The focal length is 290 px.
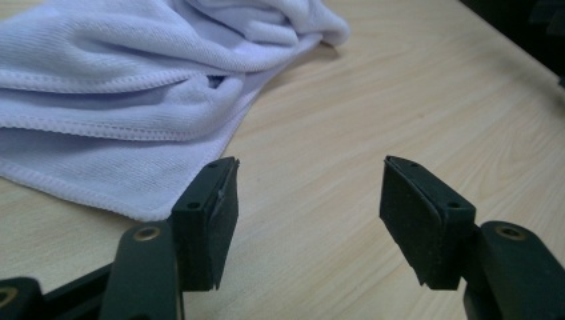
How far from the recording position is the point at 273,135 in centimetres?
20.0

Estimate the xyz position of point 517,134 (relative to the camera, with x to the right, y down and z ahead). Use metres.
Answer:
(0.274, -0.031, 0.334)

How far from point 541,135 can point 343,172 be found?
0.317m

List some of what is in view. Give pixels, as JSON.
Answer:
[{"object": "cloth", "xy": [125, 80]}]

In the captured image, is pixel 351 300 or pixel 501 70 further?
pixel 501 70

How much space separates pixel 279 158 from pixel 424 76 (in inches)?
9.26

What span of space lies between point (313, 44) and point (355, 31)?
0.088 meters

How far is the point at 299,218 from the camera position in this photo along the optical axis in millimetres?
171

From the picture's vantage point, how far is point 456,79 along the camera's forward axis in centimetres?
35.8

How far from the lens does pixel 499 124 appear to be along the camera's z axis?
0.332 m

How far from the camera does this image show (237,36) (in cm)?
23.8

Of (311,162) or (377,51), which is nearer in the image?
(311,162)

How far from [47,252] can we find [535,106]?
541 millimetres

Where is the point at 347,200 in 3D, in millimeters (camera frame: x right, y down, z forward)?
(43, 27, 191)

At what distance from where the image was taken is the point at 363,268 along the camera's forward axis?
0.168 metres

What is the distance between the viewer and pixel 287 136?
0.203 metres

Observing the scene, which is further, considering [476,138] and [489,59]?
[489,59]

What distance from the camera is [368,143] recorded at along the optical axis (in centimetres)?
23.0
